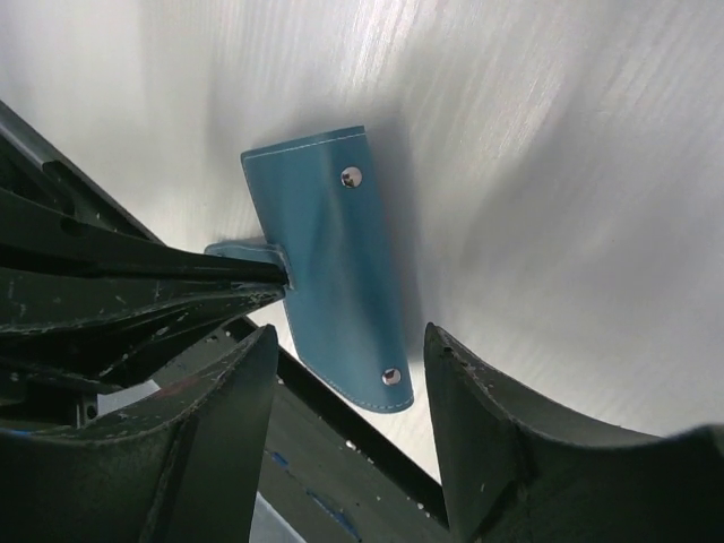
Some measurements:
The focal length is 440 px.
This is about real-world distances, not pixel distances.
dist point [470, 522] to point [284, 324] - 0.16 meters.
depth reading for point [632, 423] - 0.14 meters.
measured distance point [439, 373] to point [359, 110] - 0.10 meters.
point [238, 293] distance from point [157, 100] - 0.13 meters.
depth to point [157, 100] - 0.23 meters.
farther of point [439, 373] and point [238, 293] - Point [238, 293].
